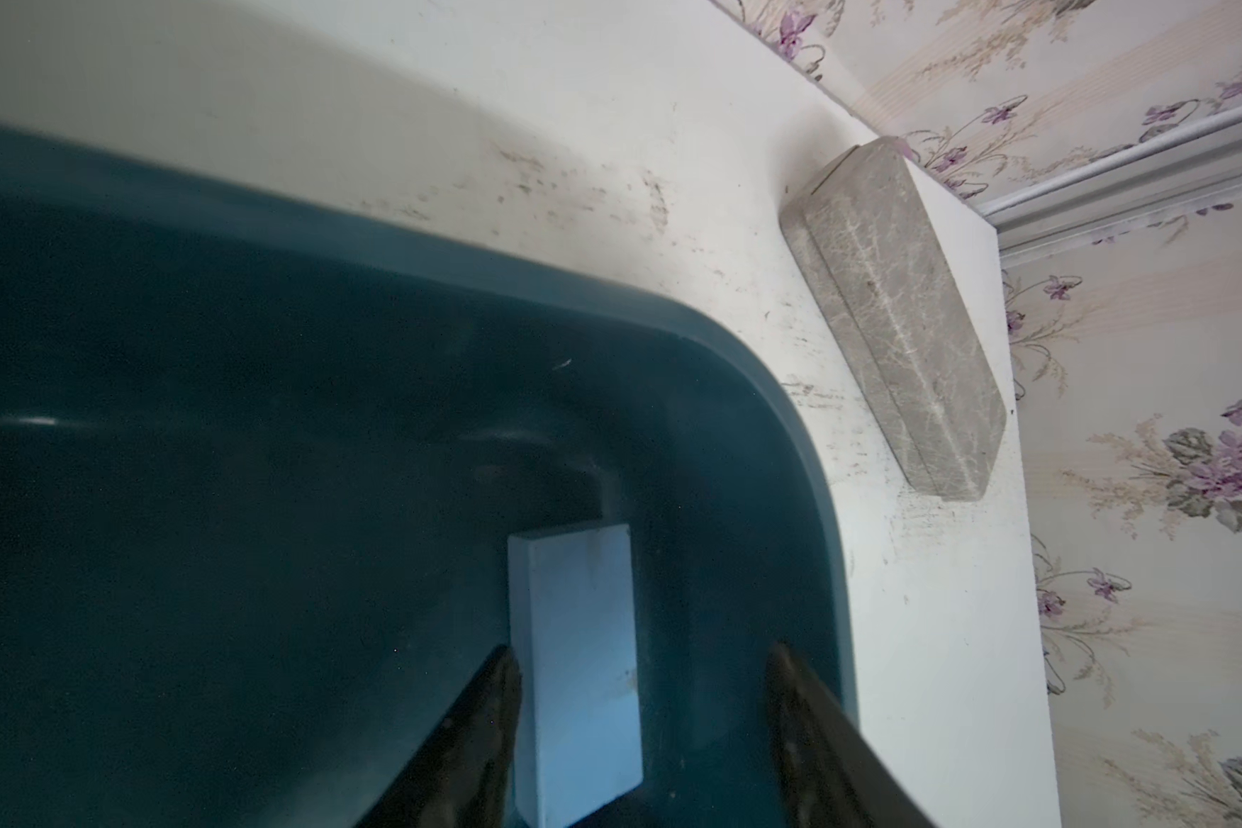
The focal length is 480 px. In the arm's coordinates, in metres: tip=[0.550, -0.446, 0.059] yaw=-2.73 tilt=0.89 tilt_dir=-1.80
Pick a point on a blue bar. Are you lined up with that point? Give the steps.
Blue bar: pixel (574, 663)
Where the gripper would land if lowered straight down: (583, 636)
Error right in the image ≈ -0.002 m
Error up in the image ≈ -0.005 m
Image right, in the arm's axes = (cos(yaw), sin(yaw)) = (cos(-2.73), sin(-2.73)) = (-0.916, -0.400)
Image up, in the arm's axes = (-sin(yaw), cos(yaw)) = (0.400, -0.916)
Move = error right × image right + error up × image up = -0.002 × (-0.916, -0.400) + (-0.005) × (0.400, -0.916) = (0.000, 0.005) m
Target = tip + move = (0.550, -0.446) + (0.000, 0.005) = (0.550, -0.441) m
Distance to move = √(0.000² + 0.005²) = 0.005 m
Lined up (within 0.02 m)? 0.005 < 0.02, so yes
